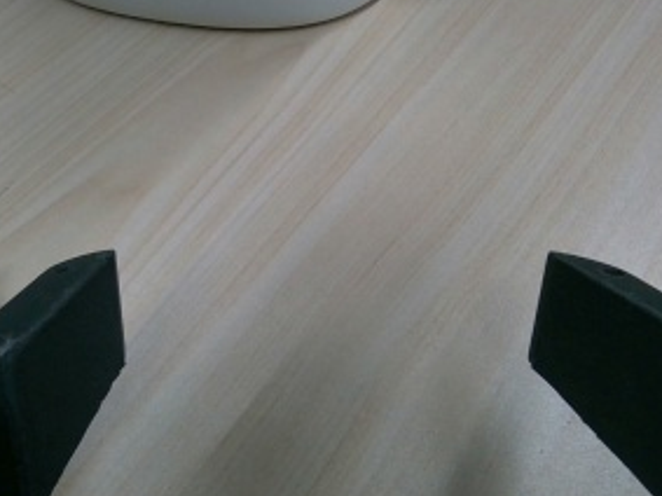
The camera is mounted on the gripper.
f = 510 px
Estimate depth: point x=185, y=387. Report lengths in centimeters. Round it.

13

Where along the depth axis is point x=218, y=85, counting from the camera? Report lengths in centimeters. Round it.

18

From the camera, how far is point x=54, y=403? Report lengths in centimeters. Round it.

7

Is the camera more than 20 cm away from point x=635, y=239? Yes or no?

No.

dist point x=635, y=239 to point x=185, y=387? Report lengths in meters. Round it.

0.13

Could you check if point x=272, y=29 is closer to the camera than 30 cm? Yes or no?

Yes.

